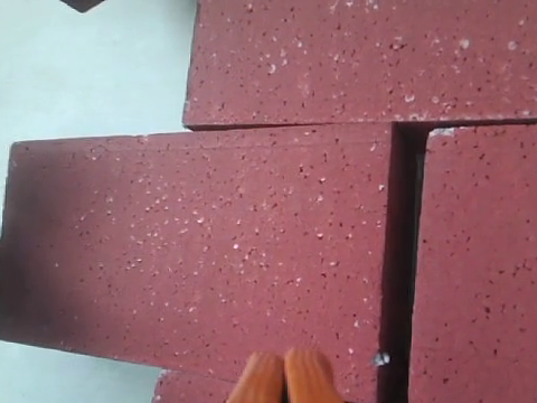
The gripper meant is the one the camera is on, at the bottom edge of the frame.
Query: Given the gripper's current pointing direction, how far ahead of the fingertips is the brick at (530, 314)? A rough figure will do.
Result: ~3 inches
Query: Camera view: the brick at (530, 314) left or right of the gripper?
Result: right
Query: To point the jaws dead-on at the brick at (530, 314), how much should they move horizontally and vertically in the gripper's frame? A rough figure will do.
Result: 4 inches to the right; 1 inch down
